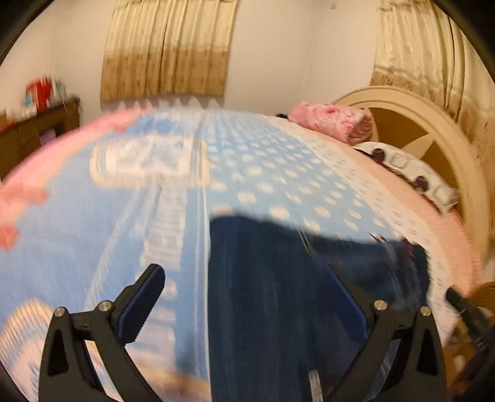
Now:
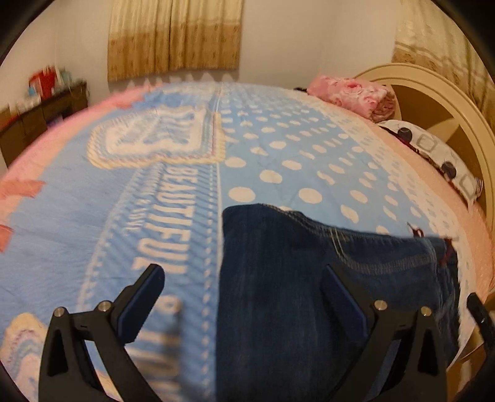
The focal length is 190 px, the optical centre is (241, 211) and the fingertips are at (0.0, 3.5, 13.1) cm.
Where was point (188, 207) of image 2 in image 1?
[180, 225]
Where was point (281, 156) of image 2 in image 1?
[256, 180]
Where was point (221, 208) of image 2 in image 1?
[207, 223]
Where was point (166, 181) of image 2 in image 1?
[161, 200]
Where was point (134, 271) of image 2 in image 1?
[135, 276]
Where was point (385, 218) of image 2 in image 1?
[346, 229]
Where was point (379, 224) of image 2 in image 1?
[339, 233]
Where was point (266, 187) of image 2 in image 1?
[243, 206]
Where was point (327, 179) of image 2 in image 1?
[295, 199]
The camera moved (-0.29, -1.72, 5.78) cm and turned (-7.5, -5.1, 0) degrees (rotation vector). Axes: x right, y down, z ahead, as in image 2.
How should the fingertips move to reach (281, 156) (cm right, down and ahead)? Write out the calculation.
Same point in image 1: (256, 180)
Lens distortion: small
Without the rotation = (256, 180) rotated by (7.5, 5.1, 0) degrees = (274, 153)
Shift in x = 274 - 281 = -7 px, too small to triangulate
Depth by eye: about 30.9 cm
Right of the camera: about 6.7 cm
Down from the camera: about -9.5 cm
Offset = (right, down, depth) - fingertips = (6.7, -9.5, 30.9) - (0.0, 3.5, 13.1) = (6.7, -13.0, 17.8) cm
Would closing now pinch that exact spot? no
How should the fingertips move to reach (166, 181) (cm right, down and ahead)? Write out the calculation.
Same point in image 1: (161, 200)
Lens distortion: too large to triangulate
Depth by eye: about 24.0 cm
Right of the camera: about -10.2 cm
Down from the camera: about -4.1 cm
Offset = (right, down, depth) - fingertips = (-10.2, -4.1, 24.0) - (0.0, 3.5, 13.1) = (-10.2, -7.6, 10.9) cm
Would closing now pinch that exact spot? no
